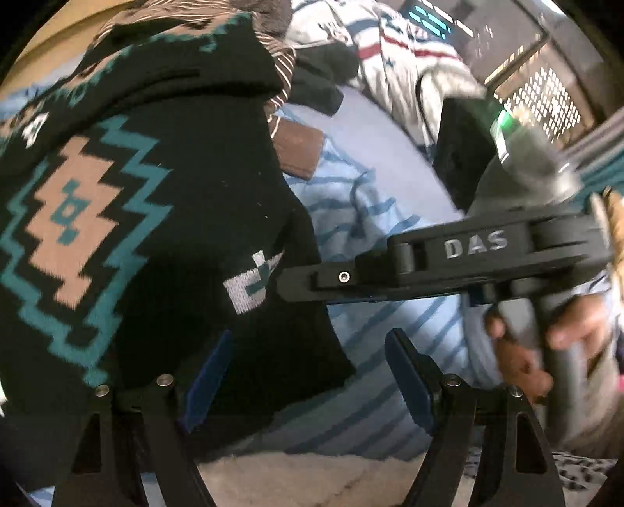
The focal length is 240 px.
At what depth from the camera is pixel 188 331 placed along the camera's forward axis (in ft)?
0.489

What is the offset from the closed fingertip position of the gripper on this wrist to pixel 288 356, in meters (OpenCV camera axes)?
(-0.016, 0.034, 0.038)

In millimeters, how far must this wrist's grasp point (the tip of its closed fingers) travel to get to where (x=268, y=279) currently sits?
67

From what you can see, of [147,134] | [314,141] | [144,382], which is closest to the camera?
[144,382]

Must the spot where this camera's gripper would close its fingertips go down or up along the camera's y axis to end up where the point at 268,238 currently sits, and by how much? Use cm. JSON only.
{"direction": "up", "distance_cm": 5.6}

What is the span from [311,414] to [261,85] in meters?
0.335

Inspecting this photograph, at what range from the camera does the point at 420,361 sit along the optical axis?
81mm

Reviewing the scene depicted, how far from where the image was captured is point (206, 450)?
0.119 metres

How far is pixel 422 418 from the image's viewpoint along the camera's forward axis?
0.064m

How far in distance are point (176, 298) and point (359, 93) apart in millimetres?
507

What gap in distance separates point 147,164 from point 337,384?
0.254m

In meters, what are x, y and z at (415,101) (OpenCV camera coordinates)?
(0.213, -0.324, 0.365)

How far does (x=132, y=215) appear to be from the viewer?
0.510 ft

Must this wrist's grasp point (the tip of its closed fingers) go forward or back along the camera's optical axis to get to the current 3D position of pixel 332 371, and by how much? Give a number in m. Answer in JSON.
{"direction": "forward", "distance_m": 0.045}

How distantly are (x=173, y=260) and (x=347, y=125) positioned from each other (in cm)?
32.6

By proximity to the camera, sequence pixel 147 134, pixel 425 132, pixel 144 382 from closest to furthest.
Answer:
1. pixel 144 382
2. pixel 147 134
3. pixel 425 132

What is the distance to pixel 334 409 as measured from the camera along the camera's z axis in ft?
0.539

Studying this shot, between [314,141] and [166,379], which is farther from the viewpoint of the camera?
[314,141]

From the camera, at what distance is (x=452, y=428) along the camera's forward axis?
0.150 feet

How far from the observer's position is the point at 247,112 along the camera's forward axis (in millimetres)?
225

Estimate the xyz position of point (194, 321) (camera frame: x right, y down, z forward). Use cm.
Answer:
(-8.1, 4.1, 15.3)

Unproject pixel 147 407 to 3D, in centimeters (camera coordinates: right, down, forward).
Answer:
(-5.0, 4.4, 5.1)

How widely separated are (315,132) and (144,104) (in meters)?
0.213

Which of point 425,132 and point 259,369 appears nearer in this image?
point 259,369

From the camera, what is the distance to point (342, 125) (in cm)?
33.1

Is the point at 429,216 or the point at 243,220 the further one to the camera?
the point at 429,216

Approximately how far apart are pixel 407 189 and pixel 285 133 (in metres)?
0.193
